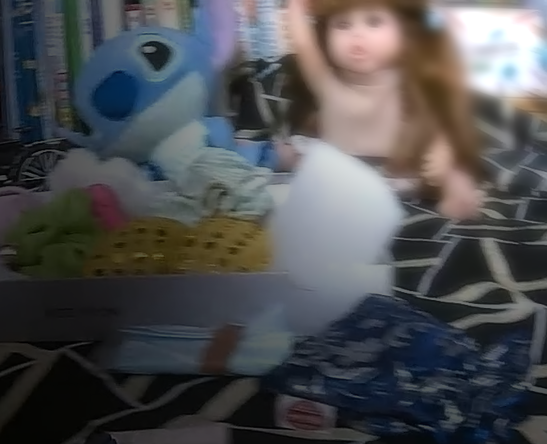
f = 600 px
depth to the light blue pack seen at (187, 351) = 9.8in
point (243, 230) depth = 13.2in
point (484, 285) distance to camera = 12.9in
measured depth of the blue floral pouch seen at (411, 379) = 7.6in
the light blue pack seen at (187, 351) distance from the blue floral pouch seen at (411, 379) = 4.0in
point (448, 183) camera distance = 19.2in
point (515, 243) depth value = 15.6in
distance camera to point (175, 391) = 9.3in
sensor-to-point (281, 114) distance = 24.6in
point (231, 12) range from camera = 22.6in
